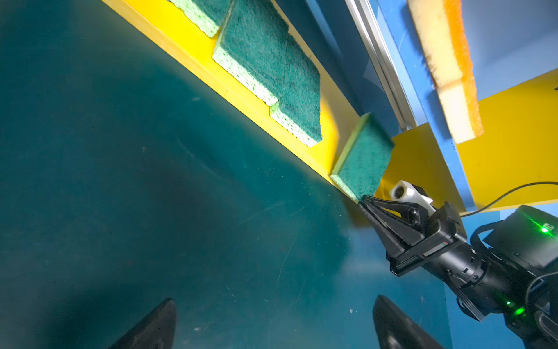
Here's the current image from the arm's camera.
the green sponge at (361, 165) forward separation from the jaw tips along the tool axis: 21.4 cm
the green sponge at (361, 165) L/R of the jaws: Right
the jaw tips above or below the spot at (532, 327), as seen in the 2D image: Above
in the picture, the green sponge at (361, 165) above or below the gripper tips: Above
